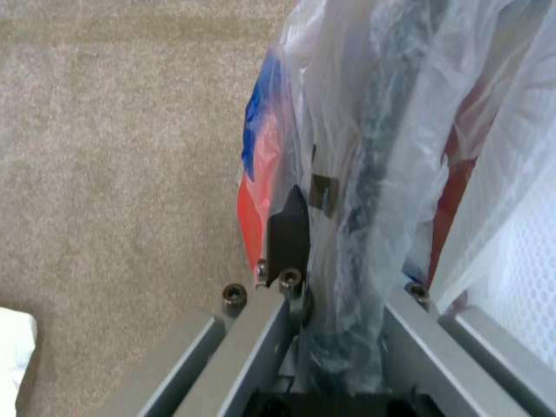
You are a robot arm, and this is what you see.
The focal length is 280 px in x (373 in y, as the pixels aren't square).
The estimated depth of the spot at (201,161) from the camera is 421 millimetres.
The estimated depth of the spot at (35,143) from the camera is 410 millimetres.
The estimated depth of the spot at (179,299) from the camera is 379 millimetres.
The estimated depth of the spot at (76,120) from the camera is 420 millimetres.
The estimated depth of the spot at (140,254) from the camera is 389 millimetres.
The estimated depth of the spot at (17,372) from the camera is 328 millimetres.
